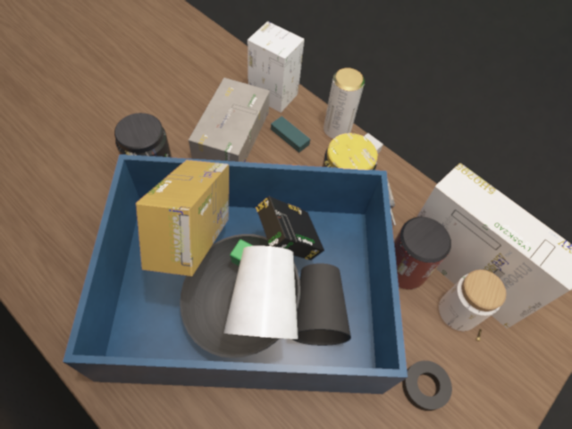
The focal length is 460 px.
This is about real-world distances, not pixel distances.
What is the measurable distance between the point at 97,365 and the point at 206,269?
20.5 centimetres

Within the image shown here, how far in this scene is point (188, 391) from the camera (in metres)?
0.63

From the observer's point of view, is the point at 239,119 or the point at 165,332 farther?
the point at 239,119

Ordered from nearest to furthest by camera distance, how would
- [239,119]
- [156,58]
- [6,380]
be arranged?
[6,380] < [239,119] < [156,58]

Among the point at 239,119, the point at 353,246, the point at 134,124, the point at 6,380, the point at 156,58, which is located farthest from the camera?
the point at 156,58

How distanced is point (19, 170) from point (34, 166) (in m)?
0.03

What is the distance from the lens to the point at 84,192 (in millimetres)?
777

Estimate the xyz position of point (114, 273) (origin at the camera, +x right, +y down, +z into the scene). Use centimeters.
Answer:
(-24.8, 8.6, 66.0)

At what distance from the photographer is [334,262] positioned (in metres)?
0.74

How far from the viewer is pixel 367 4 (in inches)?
83.69

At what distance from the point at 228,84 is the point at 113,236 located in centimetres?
36.4

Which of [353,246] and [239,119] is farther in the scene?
[239,119]

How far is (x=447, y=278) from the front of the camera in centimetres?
73.8

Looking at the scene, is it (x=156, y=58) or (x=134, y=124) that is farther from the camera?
(x=156, y=58)

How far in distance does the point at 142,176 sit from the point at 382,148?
1.445 ft

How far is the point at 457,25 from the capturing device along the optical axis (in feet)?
6.86

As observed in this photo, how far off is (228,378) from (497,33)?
2.10 meters

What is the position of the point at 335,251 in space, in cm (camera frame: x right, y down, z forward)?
(8.1, 6.1, 74.6)

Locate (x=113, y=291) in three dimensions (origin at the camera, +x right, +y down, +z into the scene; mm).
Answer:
(-249, 112, 660)

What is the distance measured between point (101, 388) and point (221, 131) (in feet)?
1.44

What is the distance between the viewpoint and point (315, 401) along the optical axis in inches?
24.80

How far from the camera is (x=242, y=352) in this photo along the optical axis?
24.23 inches

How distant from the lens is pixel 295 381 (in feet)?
1.89
